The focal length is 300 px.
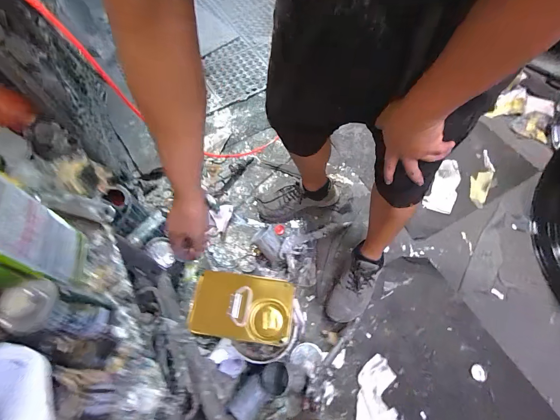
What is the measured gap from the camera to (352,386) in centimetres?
80.8

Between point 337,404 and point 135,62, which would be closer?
point 135,62

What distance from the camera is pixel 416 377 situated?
808 mm

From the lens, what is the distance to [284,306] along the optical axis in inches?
19.59

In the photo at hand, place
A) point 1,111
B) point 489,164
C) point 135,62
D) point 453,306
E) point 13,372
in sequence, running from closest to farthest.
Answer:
point 13,372
point 135,62
point 1,111
point 453,306
point 489,164

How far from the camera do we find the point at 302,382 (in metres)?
0.775

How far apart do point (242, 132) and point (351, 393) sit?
101.2cm

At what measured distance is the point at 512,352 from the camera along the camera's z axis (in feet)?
2.702

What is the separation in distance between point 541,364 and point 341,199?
29.41 inches

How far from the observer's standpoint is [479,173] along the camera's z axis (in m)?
1.098

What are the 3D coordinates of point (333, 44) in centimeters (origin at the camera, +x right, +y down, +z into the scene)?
(8.3, -25.5, 45.6)

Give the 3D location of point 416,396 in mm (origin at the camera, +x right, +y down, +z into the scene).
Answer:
(373, 509, 786)

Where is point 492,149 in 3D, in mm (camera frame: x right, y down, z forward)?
(835, -236, 1139)

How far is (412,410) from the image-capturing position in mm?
769

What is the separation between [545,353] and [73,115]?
1.493m

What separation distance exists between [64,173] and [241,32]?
1.403m

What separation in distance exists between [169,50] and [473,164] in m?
1.162

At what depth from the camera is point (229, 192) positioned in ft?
3.675

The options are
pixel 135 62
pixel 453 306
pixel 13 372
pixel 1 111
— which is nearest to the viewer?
pixel 13 372

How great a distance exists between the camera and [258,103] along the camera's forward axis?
134.5cm

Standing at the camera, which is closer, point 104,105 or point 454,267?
point 454,267

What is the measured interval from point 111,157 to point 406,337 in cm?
108.4
